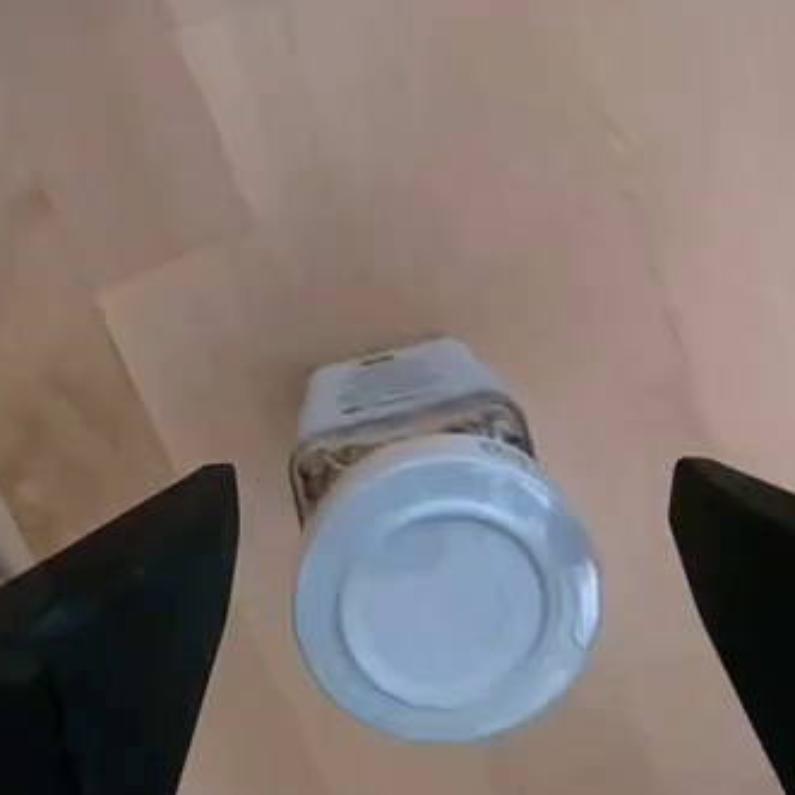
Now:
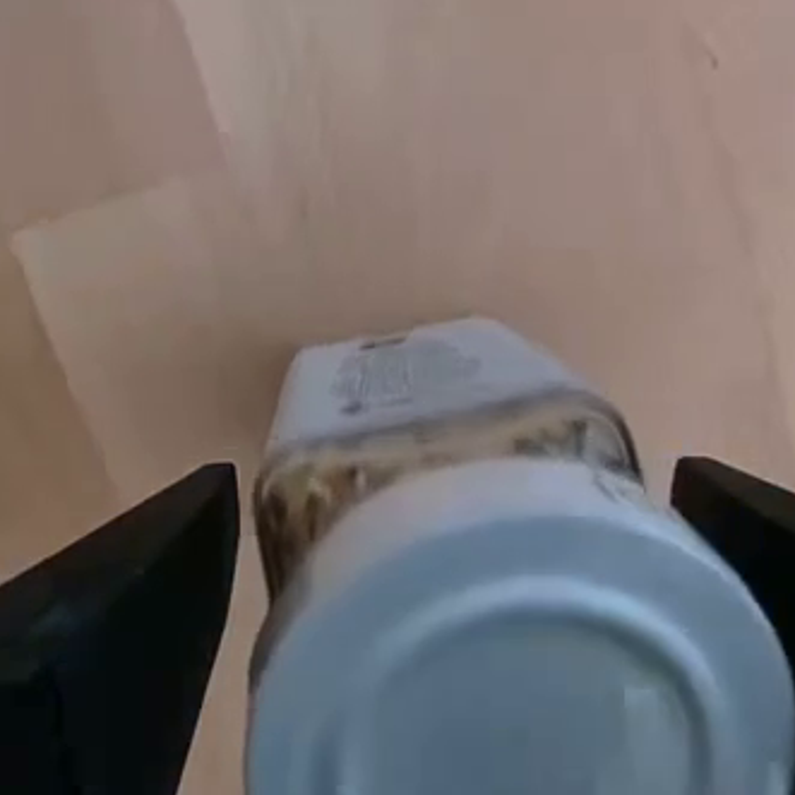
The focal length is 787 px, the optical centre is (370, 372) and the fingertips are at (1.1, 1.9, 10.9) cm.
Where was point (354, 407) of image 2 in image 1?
[351, 408]
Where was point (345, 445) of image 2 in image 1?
[344, 433]
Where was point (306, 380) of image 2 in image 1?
[321, 390]
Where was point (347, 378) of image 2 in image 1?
[348, 388]
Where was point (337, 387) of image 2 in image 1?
[342, 395]
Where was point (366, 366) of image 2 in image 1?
[362, 379]
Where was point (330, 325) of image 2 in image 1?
[338, 348]
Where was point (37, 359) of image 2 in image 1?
[117, 384]
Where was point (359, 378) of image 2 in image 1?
[356, 388]
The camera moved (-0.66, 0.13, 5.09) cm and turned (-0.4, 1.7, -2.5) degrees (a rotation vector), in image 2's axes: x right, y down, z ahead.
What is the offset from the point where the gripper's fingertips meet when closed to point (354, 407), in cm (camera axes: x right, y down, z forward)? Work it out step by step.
Same point in image 1: (351, 408)
Lens distortion: small
Without the rotation = (351, 408) rotated by (0.4, -1.7, 2.5) degrees = (326, 401)
Disparity in x = 326 − 354 = -28 px
Pixels from centre = 326 − 370 = -44 px
Depth = (focal length × move right − pixels from centre × move ahead) ÷ disparity = (787 × (-0.66) − (-44) × 5.09) ÷ (-28) = (-519.42 − (-223.96)) ÷ (-28) = -295.46 ÷ (-28) = 10.6 cm
Right of the camera = (x − centre x) × depth ÷ focal length = (354 − 370) × 10.6 ÷ 787 = -0.2 cm
Down from the camera = (y − centre y) × depth ÷ focal length = (407 − 372) × 10.6 ÷ 787 = 0.5 cm
Offset = (right, down, depth) − fingertips = (-0.2, 0.5, 10.6) − (1.1, 1.9, 10.9) = (-1.3, -1.4, -0.3) cm
Between the fingers? maybe
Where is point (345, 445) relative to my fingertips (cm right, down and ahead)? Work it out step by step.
Same point in image 1: (344, 433)
Lens distortion: small
Without the rotation = (344, 433) rotated by (0.4, -1.7, 2.5) degrees = (318, 426)
Disparity in x = 318 − 345 = -27 px
Pixels from centre = 318 − 370 = -52 px
Depth = (focal length × move right − pixels from centre × move ahead) ÷ disparity = (787 × (-0.66) − (-52) × 5.09) ÷ (-27) = (-519.42 − (-264.68)) ÷ (-27) = -254.74 ÷ (-27) = 9.4 cm
Right of the camera = (x − centre x) × depth ÷ focal length = (345 − 370) × 9.4 ÷ 787 = -0.3 cm
Down from the camera = (y − centre y) × depth ÷ focal length = (445 − 372) × 9.4 ÷ 787 = 0.9 cm
Offset = (right, down, depth) − fingertips = (-0.3, 0.9, 9.4) − (1.1, 1.9, 10.9) = (-1.4, -1.0, -1.5) cm
Between the fingers? maybe
